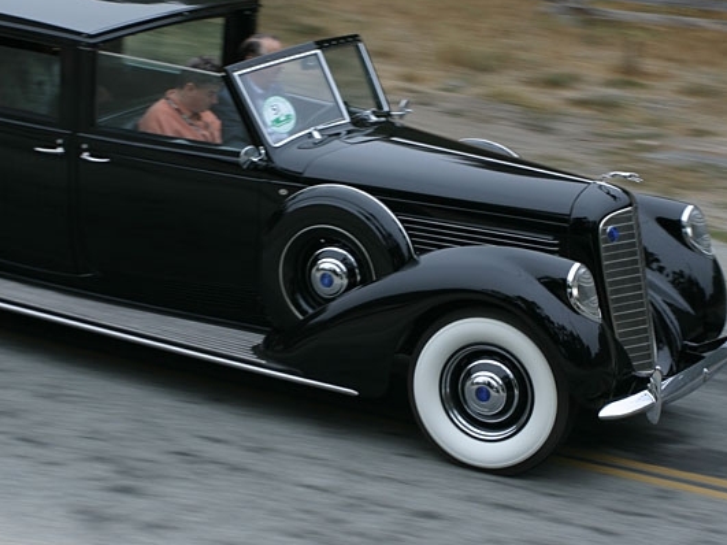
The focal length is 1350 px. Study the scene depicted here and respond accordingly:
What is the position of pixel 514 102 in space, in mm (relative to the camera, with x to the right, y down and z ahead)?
(1470, -1669, 13299)

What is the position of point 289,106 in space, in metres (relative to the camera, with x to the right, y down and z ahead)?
(-0.37, -0.82, 6.66)

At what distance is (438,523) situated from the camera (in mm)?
5508

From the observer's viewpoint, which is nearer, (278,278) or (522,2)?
(278,278)

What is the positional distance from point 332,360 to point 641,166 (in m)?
6.18

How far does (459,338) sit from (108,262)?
1921 mm

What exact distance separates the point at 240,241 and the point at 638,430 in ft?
7.00

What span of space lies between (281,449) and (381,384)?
536 mm

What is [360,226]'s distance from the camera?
6.08m

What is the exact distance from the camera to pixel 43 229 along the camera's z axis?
679 centimetres

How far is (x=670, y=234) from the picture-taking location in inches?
284

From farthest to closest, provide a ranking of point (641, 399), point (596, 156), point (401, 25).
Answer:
point (401, 25) → point (596, 156) → point (641, 399)

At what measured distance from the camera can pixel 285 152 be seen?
6410 mm

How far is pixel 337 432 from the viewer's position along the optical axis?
6.34 m

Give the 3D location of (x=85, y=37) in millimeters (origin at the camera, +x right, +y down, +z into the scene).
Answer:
(-1356, -1146, 6512)

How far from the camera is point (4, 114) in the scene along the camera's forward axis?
6.78m

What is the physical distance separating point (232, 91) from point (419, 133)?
112cm

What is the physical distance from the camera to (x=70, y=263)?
6.81 m

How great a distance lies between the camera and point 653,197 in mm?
7406

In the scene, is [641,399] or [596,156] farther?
[596,156]

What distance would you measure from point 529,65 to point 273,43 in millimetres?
8157

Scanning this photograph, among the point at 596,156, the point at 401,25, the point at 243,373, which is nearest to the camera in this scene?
the point at 243,373

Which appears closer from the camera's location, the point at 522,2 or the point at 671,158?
the point at 671,158
